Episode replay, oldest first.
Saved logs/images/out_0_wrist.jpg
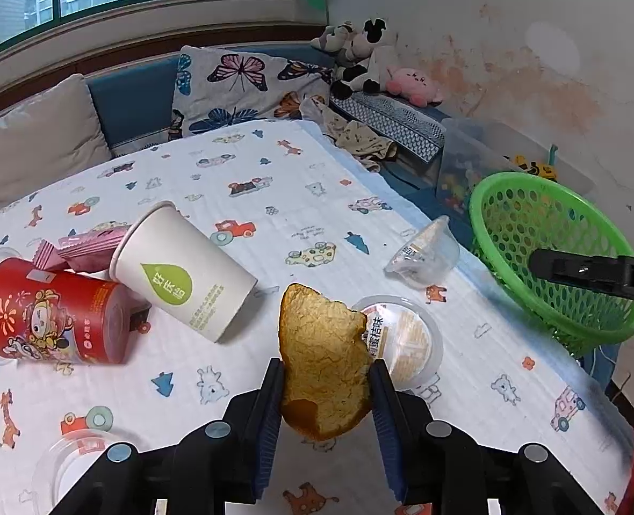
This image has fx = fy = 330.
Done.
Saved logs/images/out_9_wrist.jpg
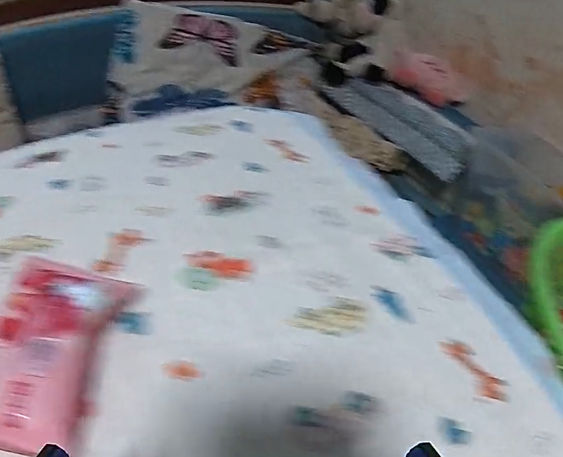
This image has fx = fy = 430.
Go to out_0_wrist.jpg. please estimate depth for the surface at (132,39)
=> 1230 mm.
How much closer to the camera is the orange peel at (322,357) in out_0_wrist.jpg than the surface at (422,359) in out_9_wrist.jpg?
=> 124 mm.
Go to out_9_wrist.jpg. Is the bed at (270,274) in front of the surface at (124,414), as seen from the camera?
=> No.
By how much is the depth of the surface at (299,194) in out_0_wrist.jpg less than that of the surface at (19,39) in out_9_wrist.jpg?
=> 506 mm.
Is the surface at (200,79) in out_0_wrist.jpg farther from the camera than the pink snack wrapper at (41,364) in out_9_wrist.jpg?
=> Yes.
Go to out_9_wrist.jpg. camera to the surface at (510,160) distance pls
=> 758 mm.
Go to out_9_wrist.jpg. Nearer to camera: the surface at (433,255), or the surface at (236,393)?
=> The surface at (236,393).
